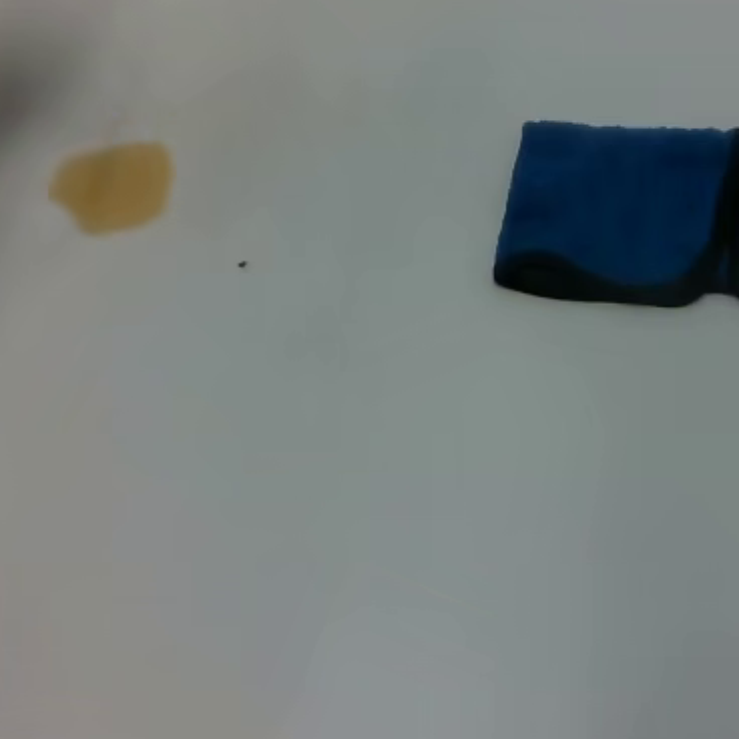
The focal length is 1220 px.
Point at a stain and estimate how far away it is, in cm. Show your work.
Pixel: (111, 183)
Edge pixels: (52, 202), (174, 175)
Span in the image = √((174 - 52)² + (202 - 175)²) = 125 px
Real span ≈ 6.1 cm
Depth = focal length × real span / span in the image = 1220 × 6.1 / 125 = 59.5 cm
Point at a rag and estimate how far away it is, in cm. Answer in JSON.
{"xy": [631, 213], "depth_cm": 60.6}
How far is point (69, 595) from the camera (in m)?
0.506
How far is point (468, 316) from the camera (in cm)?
58.2
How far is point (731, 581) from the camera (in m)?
0.510
